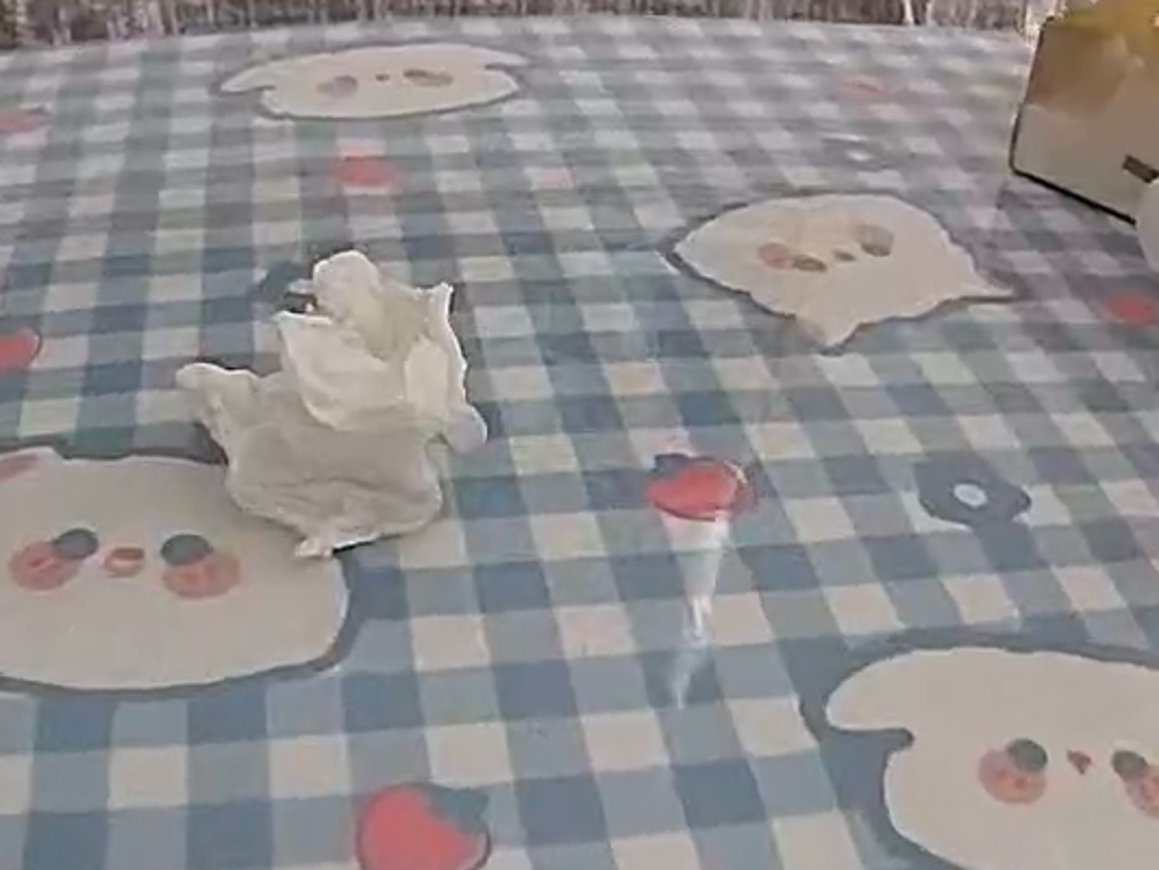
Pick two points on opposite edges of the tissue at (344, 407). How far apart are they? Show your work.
Actual size ≈ 5.7 cm
Edge pixels: (225, 464), (462, 351)
Apparent size = √((462 − 225)² + (464 − 351)²) = 263 px
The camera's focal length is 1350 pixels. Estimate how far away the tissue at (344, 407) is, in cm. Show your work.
Depth = focal length × actual size / apparent size = 1350 × 5.7 / 263 = 29.3 cm
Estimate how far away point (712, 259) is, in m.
0.386
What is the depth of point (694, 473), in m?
0.312
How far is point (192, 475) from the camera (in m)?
0.313
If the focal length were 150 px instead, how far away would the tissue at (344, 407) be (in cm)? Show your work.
Depth = focal length × actual size / apparent size = 150 × 5.7 / 263 = 3.3 cm
